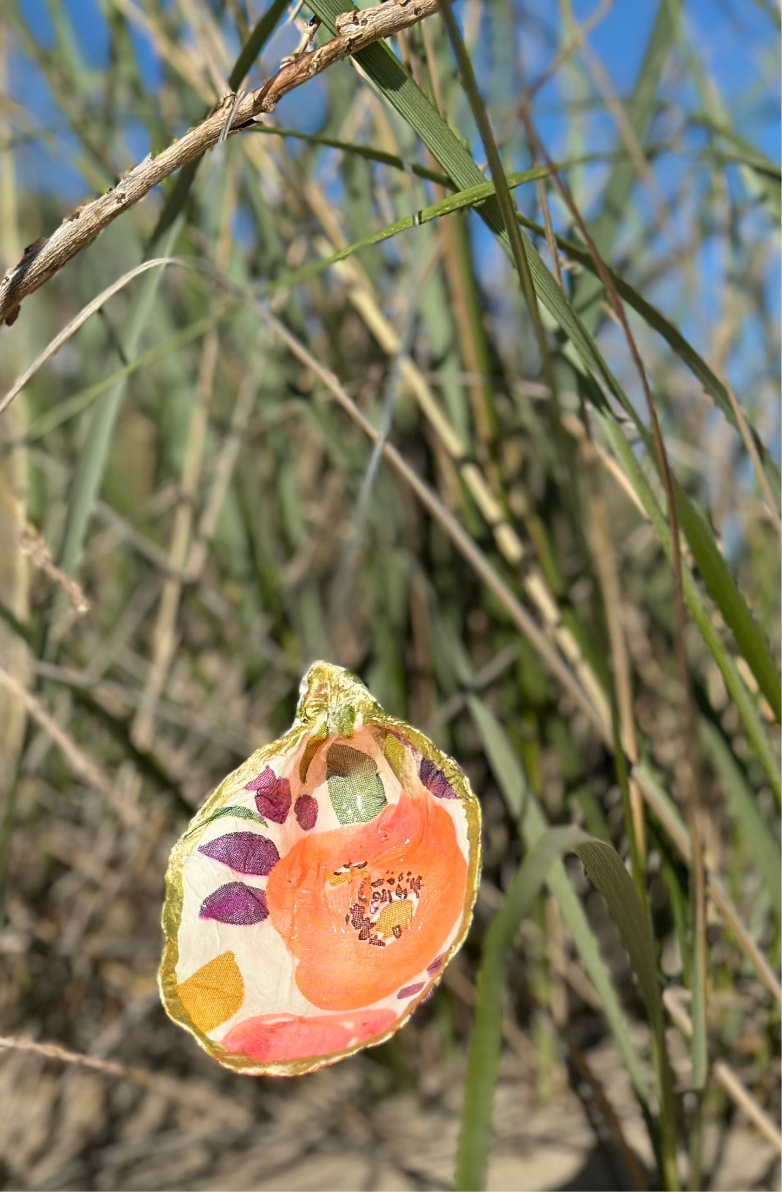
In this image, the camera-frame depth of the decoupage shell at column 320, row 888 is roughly 30.4 centimeters.
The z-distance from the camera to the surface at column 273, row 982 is 29.3 centimeters.
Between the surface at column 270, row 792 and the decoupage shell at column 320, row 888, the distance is 2.3 centimeters.
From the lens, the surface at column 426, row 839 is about 29.9 centimeters away.
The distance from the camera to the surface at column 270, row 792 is 29.6 centimeters.
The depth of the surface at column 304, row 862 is 30.3 centimeters.
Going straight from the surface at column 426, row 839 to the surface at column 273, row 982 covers 4.0 centimeters.
